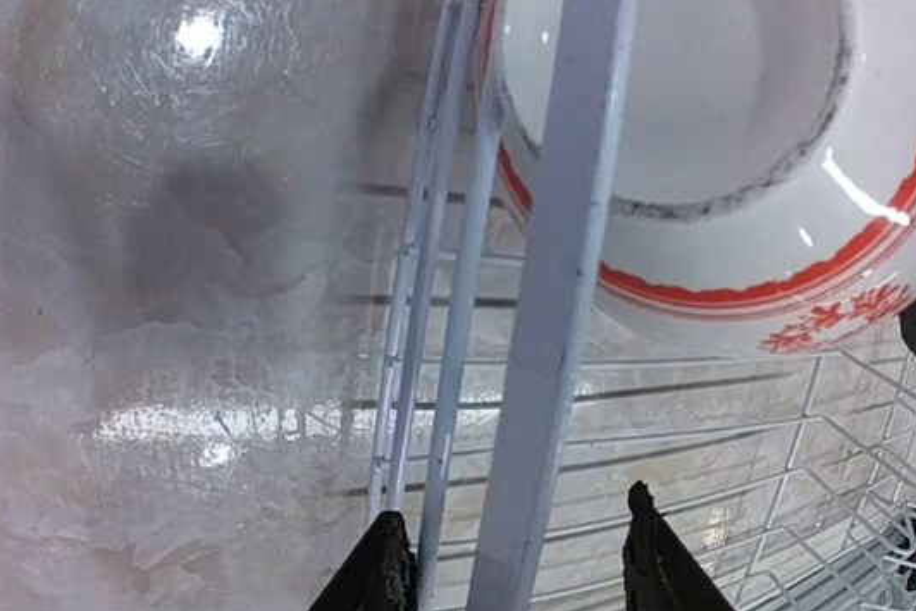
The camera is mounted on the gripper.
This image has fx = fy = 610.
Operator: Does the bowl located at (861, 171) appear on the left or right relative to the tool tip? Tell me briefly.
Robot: My answer: right.
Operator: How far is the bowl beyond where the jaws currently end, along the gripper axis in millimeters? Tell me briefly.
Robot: 10 mm along the approach axis.
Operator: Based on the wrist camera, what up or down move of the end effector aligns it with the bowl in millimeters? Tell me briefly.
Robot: Roughly 61 mm up.
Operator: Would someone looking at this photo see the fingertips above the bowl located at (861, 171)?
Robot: No.
